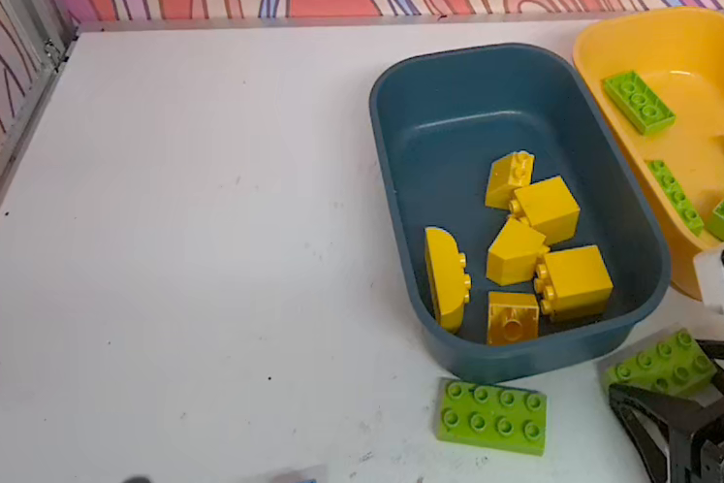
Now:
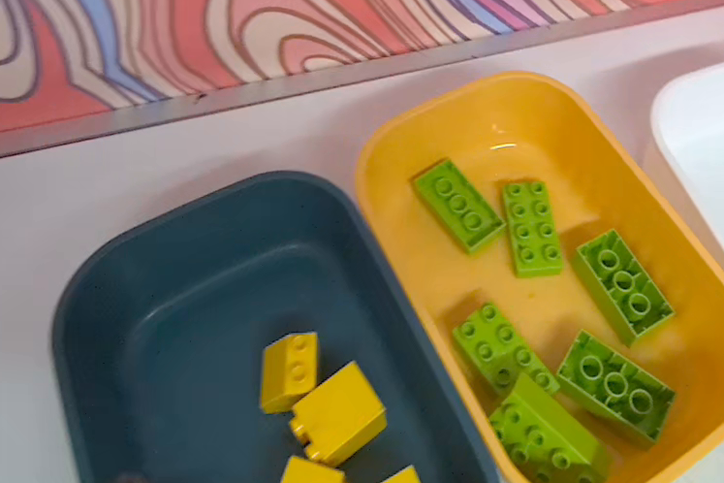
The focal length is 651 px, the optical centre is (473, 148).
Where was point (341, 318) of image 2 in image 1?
[547, 157]
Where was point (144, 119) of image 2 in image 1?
[403, 22]
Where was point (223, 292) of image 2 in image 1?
[460, 125]
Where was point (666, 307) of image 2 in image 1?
out of view
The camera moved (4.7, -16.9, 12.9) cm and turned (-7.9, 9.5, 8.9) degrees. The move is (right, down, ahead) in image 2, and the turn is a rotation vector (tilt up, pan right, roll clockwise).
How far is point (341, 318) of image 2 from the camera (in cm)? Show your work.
In image 1: (547, 157)
Lens distortion: small, but non-square pixels can throw off triangulation
Depth ≈ 40.4 cm
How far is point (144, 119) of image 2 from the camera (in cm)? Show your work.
In image 1: (403, 22)
Lens distortion: small, but non-square pixels can throw off triangulation
Depth ≈ 50.3 cm
